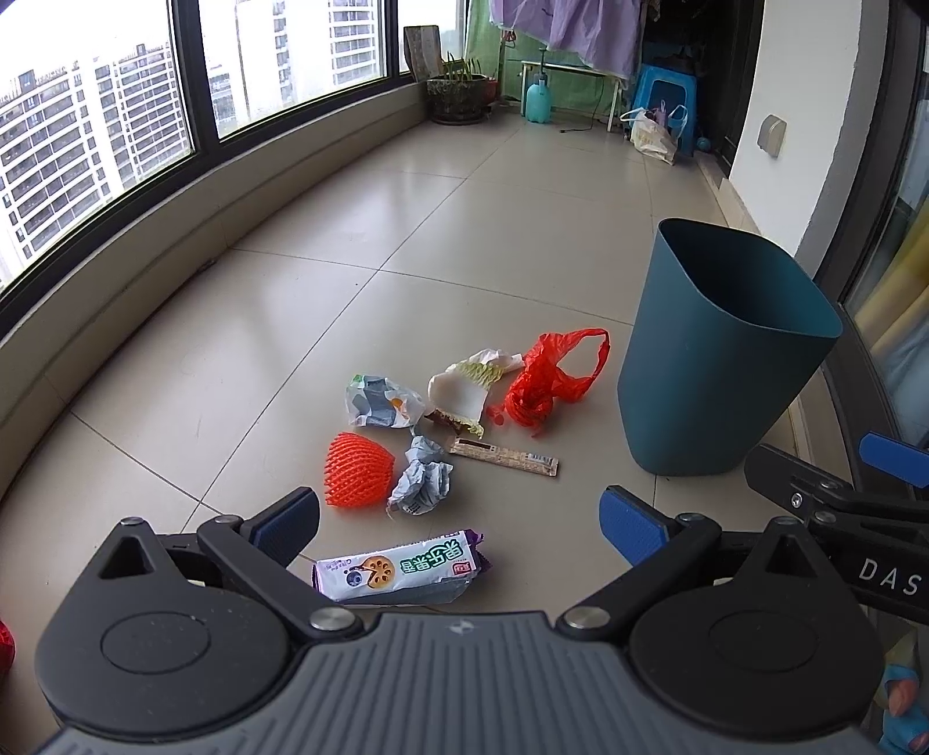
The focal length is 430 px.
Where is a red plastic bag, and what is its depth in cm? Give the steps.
Pixel: (543, 381)
Endpoints: (520, 424), (586, 328)
Apparent span = sqrt((586 - 520)^2 + (424 - 328)^2) = 116 px
True span ≈ 16.9 cm
Distance = focal length * true span / apparent span = 430 * 16.9 / 116 = 62.6 cm
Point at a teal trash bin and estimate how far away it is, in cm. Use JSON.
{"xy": [733, 329], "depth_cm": 34.5}
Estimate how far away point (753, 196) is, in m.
0.99
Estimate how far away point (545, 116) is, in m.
1.88
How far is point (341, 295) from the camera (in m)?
0.83
